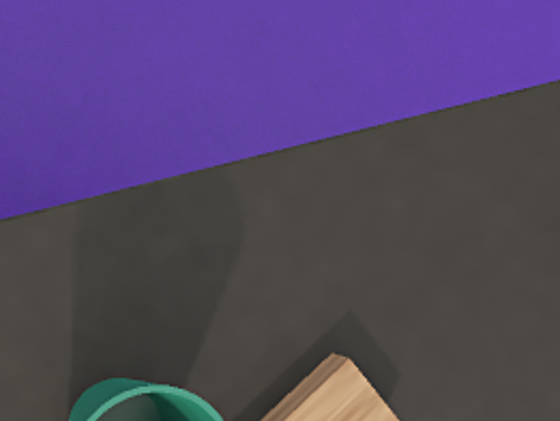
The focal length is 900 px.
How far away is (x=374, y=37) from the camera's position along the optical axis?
55.80 inches

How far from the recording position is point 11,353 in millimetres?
487

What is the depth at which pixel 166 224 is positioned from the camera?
0.52 meters

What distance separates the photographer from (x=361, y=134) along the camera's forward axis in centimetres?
56.3

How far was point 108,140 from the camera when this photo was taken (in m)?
1.27

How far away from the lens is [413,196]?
22.58 inches
